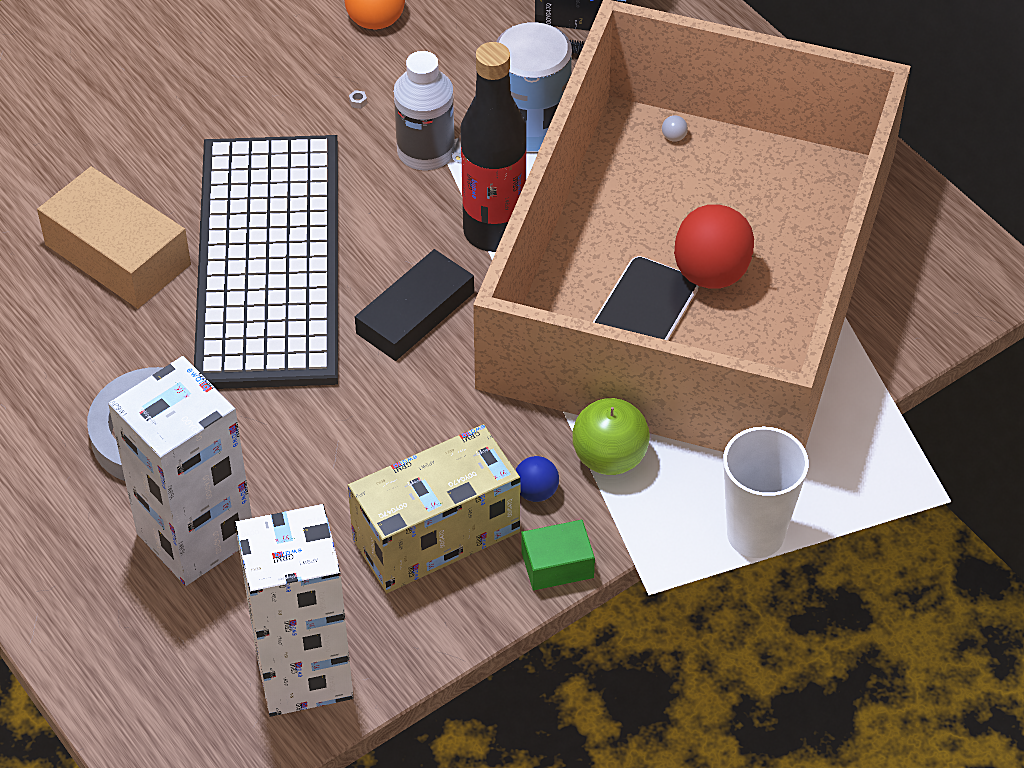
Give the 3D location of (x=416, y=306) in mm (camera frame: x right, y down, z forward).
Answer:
(-87, -71, 2223)

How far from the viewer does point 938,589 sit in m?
2.928

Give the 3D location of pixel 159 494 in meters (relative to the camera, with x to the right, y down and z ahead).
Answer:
(-0.287, 0.090, 1.977)

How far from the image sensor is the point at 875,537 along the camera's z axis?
297.4cm

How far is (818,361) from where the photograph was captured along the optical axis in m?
2.062

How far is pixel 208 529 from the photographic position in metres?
2.034

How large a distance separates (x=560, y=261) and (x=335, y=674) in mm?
511

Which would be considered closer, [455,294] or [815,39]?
[455,294]

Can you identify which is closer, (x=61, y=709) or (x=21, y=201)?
(x=61, y=709)

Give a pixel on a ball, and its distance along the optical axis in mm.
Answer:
(537, 478), 2091 mm

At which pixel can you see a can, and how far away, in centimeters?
(537, 74), 228.7 centimeters

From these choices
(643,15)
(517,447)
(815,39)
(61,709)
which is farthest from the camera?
(815,39)

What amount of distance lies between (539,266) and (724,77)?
0.267 metres

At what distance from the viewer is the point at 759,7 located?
2803 mm

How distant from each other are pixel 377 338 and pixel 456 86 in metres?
0.343

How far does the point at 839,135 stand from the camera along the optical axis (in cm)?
235.8

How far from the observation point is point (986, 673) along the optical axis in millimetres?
2856

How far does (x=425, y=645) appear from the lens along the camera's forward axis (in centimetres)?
203.1

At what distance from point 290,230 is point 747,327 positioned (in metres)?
0.439
